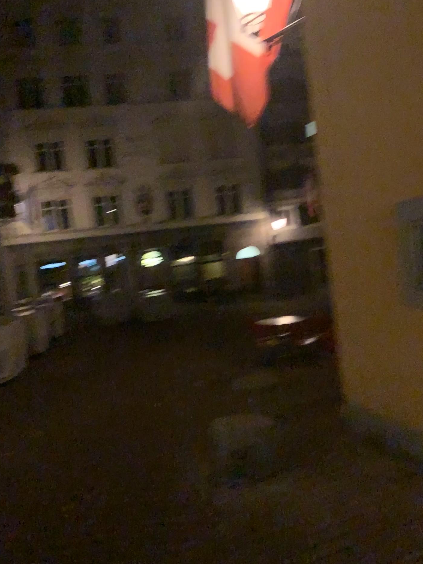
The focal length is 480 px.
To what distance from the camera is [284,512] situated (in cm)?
298

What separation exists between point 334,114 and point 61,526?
11.5ft

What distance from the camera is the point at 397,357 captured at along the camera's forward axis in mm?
3435

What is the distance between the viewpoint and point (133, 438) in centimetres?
455

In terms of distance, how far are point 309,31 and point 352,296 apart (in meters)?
2.21

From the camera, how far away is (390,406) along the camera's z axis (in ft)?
11.8

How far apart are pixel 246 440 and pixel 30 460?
1.97m

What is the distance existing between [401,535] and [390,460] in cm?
90

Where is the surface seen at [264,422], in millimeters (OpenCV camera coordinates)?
(407, 1083, 3714)

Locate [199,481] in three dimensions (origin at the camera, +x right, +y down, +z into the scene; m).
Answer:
(-0.09, 1.49, 3.63)

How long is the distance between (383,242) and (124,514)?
2.55 m

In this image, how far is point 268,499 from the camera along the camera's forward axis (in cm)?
317

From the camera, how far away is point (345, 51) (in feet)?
11.4

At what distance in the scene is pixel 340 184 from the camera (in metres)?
3.77

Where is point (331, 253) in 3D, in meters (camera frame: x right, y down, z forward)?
(1.01, -0.24, 4.01)

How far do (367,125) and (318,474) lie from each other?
97.9 inches

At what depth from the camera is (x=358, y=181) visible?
3.54 metres

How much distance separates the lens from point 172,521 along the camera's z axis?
9.95ft
